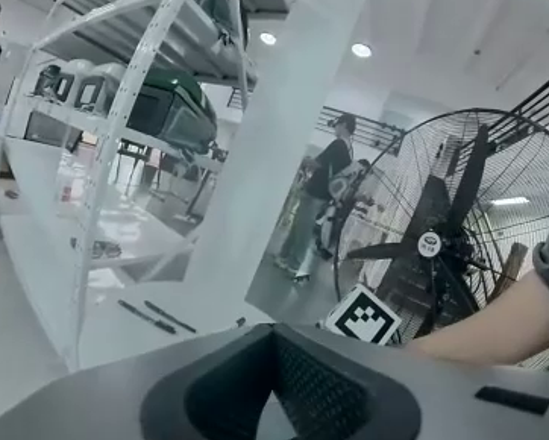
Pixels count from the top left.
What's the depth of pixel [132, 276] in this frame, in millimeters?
Pixel [132, 276] sits about 1338 mm away.
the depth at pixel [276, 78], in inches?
It's about 30.9 in away.
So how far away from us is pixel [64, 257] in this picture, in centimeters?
57.2 cm or so.
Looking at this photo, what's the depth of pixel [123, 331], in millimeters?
Roughly 384 mm.
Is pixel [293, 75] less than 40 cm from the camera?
no
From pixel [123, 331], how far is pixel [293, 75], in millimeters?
About 940 mm apart.
